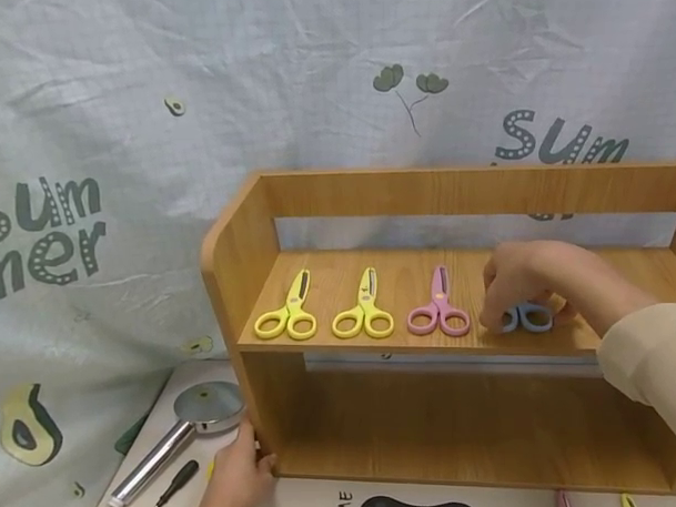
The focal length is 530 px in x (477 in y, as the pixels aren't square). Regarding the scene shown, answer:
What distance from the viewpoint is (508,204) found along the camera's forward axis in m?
0.601

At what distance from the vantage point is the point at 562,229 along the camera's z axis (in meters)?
0.658

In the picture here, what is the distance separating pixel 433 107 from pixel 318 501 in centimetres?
52.3

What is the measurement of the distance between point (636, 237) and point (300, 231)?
42.3 centimetres

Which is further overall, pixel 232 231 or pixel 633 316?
pixel 232 231

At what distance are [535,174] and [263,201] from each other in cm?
30.2

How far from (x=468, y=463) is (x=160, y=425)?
423mm

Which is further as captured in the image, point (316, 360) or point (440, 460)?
point (316, 360)

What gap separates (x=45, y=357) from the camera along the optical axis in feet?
1.771

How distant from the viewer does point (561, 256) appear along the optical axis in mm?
385

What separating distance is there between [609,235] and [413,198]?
0.260 metres

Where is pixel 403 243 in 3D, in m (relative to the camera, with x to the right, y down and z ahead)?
(0.086, -0.014, 0.700)

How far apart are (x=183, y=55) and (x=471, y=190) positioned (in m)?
0.336

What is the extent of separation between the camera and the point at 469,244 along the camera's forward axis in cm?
68.2

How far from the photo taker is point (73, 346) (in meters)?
0.597

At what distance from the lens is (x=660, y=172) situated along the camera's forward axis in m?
0.560

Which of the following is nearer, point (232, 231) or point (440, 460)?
point (232, 231)

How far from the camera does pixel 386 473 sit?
2.106ft

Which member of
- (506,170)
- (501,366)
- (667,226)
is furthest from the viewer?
(501,366)

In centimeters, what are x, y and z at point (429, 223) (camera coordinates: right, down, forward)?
(11.7, -4.2, 67.8)

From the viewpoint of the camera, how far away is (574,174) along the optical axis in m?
0.572

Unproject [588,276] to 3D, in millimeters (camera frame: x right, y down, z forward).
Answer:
(173, 17, 361)

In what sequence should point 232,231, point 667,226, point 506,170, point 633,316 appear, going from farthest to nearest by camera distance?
point 667,226 > point 506,170 > point 232,231 > point 633,316
